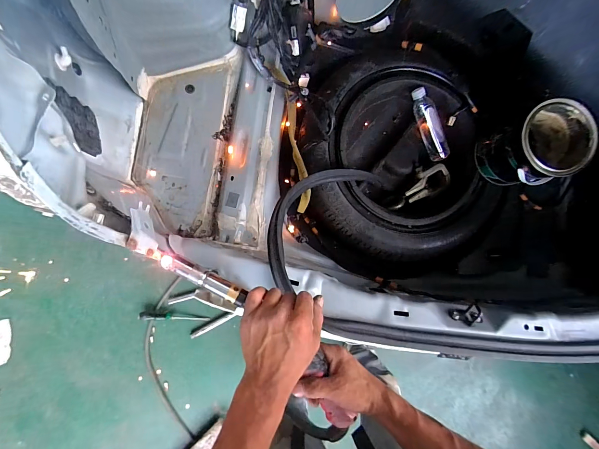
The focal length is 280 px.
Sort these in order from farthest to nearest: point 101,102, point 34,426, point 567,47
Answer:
point 34,426
point 567,47
point 101,102

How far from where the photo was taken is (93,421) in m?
1.10

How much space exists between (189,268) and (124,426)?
1.20 m

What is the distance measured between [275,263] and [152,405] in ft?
3.55

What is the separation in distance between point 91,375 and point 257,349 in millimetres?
1202

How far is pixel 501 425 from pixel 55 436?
184.0cm

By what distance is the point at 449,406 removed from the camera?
4.043 ft

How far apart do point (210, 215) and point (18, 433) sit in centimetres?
127.3

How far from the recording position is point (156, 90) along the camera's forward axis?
0.70m

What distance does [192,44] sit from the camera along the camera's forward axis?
2.096 feet

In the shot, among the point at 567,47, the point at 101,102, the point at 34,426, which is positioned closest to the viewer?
the point at 101,102

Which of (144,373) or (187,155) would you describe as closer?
(187,155)

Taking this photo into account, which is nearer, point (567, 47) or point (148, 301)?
point (567, 47)

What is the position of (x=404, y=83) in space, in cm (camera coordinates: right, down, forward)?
(28.9, -38.9, 77.8)

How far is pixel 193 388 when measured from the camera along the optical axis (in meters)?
1.15

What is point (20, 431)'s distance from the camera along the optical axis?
1096 millimetres

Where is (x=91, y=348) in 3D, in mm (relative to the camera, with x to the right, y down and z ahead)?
(-831, 493, 1123)

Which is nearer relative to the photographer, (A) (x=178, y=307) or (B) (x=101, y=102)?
(B) (x=101, y=102)

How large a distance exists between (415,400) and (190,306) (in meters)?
1.03

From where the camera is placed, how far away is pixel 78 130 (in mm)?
518

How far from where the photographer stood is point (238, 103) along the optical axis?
0.71m

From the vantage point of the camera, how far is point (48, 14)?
54.8 centimetres

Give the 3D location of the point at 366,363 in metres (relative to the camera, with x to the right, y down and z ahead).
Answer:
(0.232, 0.483, 0.979)
